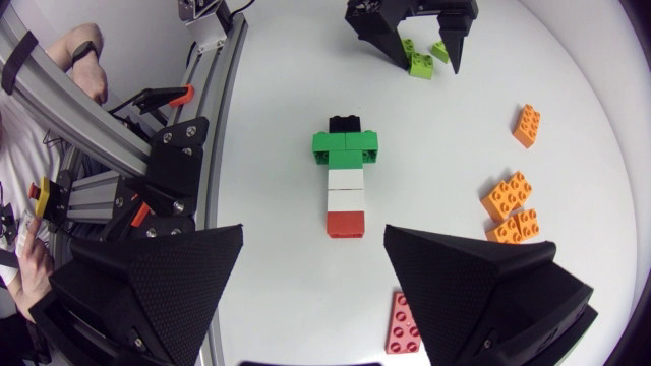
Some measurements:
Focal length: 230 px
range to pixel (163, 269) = 2 inches.
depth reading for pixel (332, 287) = 8 inches.
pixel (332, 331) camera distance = 7 inches.
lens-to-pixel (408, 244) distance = 3 inches.
